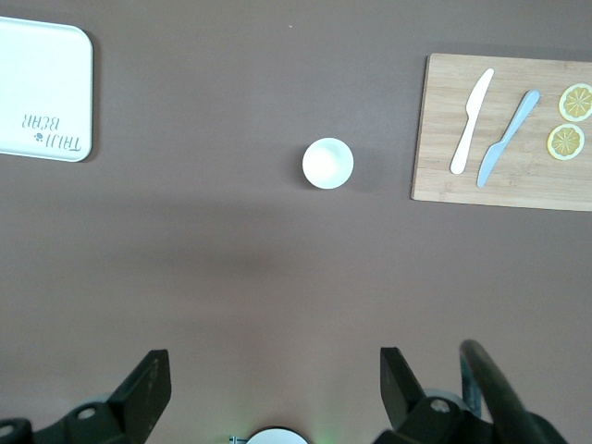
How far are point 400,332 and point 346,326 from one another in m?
0.102

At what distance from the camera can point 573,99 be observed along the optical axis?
58.0 cm

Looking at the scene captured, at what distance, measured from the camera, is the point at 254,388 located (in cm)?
70.4

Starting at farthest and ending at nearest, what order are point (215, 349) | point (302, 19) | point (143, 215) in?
point (215, 349) → point (143, 215) → point (302, 19)

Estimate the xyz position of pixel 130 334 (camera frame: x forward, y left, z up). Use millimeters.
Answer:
(689, 324, -215)

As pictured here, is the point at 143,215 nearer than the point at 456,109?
No

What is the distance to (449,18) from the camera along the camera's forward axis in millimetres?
574

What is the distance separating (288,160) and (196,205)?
7.19 inches

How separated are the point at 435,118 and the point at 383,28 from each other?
0.170 meters

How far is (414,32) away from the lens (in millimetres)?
579

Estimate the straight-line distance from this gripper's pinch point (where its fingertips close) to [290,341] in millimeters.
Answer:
546

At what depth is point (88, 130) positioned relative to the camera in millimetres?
615

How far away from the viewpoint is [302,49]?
0.589 m

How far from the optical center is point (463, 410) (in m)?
0.106

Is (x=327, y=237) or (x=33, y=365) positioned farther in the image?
(x=33, y=365)

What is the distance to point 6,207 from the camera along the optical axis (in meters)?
0.649

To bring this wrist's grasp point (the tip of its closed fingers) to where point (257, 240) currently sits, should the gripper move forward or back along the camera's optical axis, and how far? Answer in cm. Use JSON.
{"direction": "forward", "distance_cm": 48.5}

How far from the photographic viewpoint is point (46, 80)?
1.978 ft

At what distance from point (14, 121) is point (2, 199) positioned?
14.4 cm

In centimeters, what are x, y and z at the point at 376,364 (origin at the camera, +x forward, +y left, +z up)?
(68.8, -15.2, -27.3)

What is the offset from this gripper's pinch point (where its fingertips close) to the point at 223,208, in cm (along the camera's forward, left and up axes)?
(47.6, 12.2, 8.6)

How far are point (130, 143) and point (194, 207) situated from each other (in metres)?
0.156

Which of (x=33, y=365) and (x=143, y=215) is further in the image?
(x=33, y=365)

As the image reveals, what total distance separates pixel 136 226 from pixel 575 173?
0.773m

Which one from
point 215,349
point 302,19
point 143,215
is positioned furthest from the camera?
point 215,349

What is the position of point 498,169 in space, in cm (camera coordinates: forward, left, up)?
(60.1, -33.9, 9.1)

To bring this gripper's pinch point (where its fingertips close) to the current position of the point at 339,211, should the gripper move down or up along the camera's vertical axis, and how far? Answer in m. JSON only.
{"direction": "up", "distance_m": 0.081}
